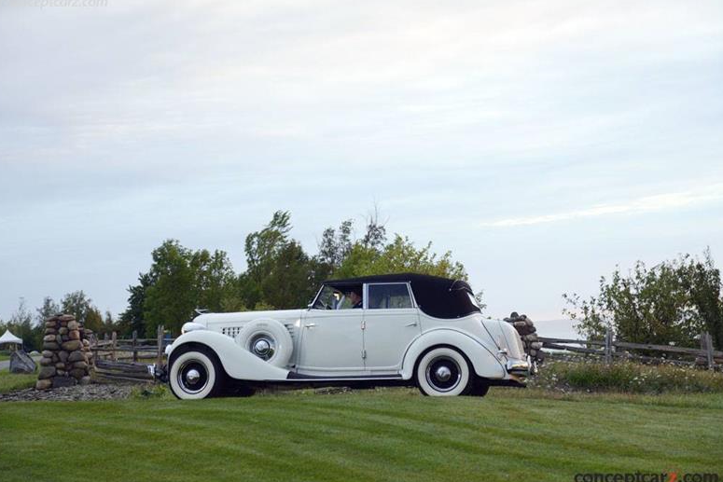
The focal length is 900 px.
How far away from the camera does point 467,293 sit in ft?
50.9

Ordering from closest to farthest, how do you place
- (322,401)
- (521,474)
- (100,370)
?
(521,474)
(322,401)
(100,370)

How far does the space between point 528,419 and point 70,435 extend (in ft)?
20.1

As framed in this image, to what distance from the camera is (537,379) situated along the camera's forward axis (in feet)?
69.6

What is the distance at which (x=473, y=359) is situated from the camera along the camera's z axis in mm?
14535

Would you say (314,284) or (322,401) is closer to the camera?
(322,401)

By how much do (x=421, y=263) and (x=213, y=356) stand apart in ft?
86.9

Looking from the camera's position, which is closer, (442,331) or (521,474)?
(521,474)

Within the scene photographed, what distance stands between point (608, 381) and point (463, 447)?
1049cm

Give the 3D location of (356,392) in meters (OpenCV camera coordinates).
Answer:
(-0.09, 3.00, 17.94)

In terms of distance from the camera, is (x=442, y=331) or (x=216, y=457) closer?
(x=216, y=457)

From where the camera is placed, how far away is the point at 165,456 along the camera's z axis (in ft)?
34.1

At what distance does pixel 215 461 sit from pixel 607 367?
12.9 m

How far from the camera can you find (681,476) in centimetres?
953

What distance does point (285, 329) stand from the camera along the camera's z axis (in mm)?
15272

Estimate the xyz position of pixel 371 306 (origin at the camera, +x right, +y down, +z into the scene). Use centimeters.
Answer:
(17, 110, 1521)

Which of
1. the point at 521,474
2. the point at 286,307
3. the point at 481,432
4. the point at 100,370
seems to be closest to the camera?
the point at 521,474

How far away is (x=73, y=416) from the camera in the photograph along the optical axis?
13.0m

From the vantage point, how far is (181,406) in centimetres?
1361

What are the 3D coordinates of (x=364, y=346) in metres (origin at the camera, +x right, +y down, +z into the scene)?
(0.05, 1.75, 15.05)

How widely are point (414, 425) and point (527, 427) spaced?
4.88 ft

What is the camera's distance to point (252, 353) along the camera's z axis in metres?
15.2

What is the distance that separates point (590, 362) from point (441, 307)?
9.37 m
